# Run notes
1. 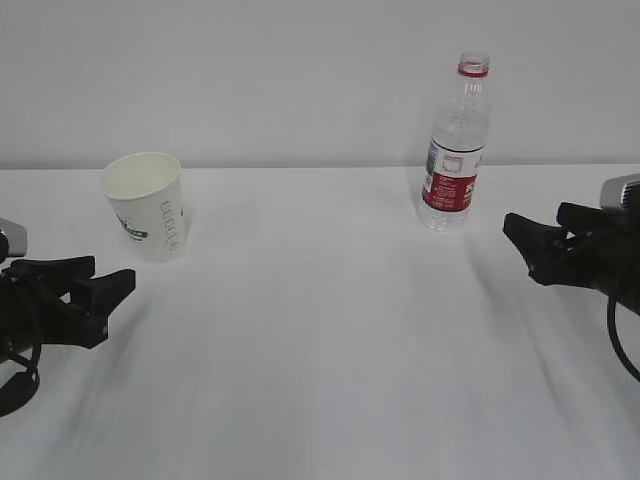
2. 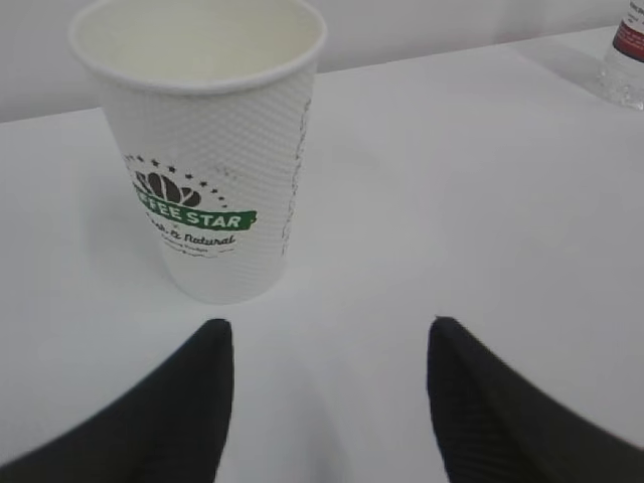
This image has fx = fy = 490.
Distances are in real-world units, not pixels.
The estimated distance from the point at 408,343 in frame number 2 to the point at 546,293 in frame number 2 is 7.9 centimeters.
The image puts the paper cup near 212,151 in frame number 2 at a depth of 15.7 centimeters.
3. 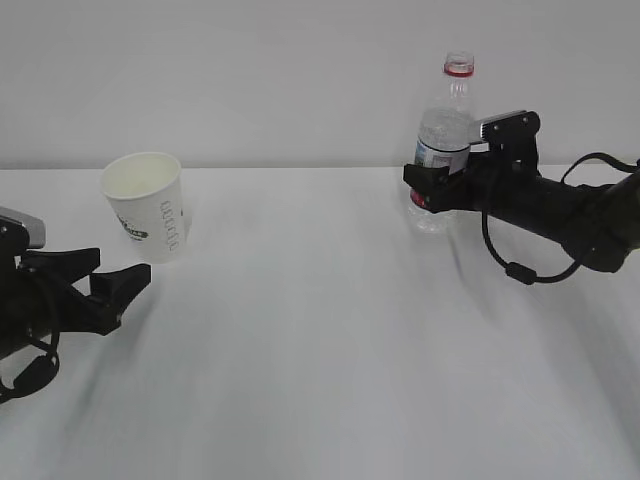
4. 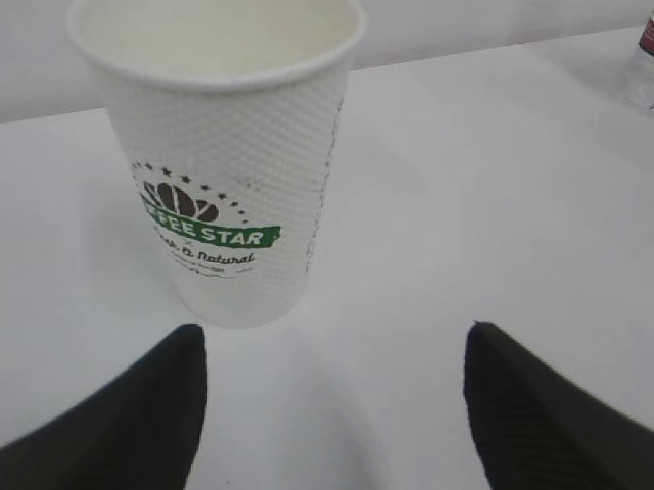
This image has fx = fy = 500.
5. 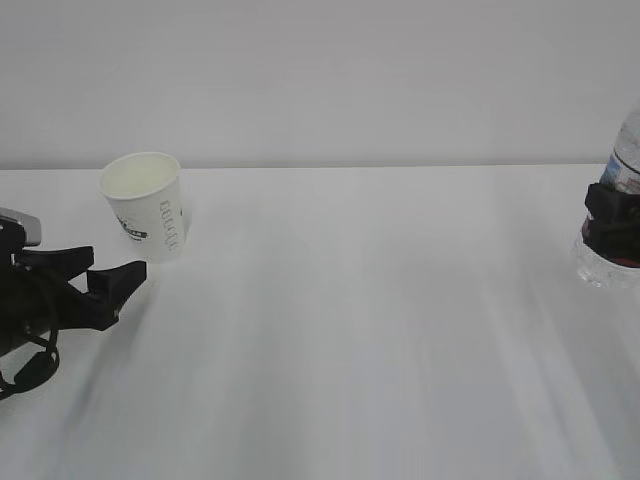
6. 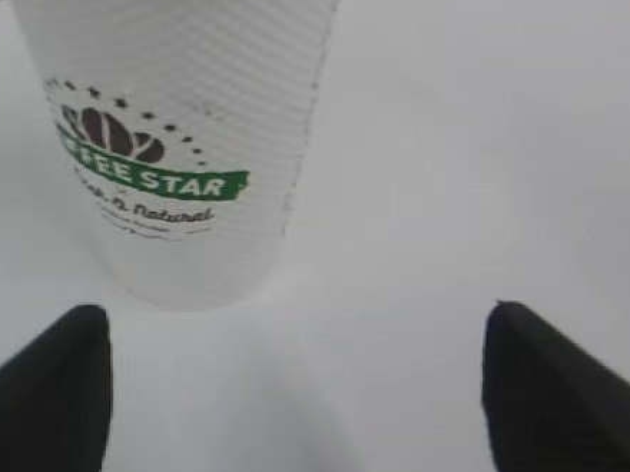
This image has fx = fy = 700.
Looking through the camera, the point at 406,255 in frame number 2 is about 25.8 centimeters away.
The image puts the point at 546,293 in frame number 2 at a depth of 24.3 centimeters.
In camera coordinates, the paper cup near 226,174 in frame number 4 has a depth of 14.0 centimeters.
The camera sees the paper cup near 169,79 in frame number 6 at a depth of 13.4 centimeters.
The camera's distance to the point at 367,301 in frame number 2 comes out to 23.3 centimeters.
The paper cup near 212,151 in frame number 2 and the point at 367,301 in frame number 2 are 11.2 centimeters apart.
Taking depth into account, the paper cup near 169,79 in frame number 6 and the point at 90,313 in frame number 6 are 4.8 centimeters apart.
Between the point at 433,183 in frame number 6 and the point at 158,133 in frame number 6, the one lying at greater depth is the point at 433,183 in frame number 6.
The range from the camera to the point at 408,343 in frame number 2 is 21.7 centimeters.
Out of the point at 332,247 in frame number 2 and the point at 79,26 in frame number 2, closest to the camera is the point at 79,26 in frame number 2.
